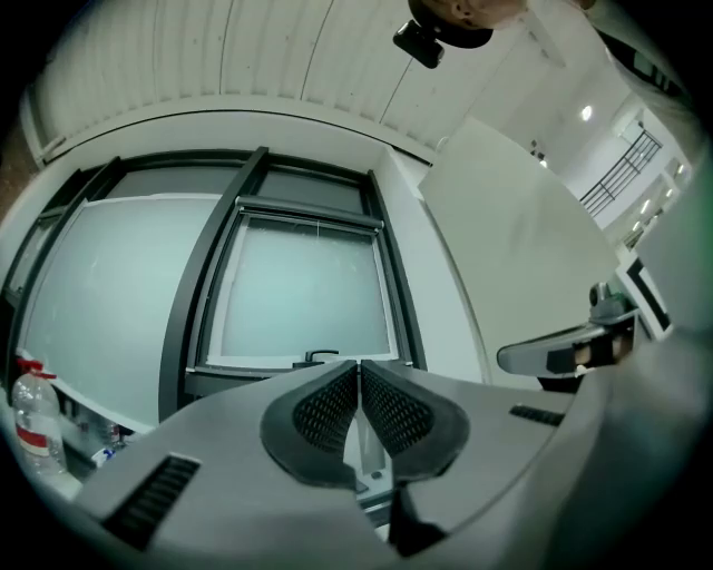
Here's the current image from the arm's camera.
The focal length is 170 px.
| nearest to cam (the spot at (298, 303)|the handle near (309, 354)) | handle near (309, 354) |
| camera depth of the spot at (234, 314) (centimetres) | 57.7 |
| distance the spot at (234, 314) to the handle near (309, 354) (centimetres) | 33.9 |
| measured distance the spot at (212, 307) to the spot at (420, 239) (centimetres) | 91.7 |
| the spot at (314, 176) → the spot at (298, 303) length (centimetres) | 112.9 |
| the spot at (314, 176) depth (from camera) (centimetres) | 124.7 |
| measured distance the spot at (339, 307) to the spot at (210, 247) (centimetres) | 60.7 |
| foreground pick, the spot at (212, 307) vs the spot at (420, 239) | spot at (212, 307) |
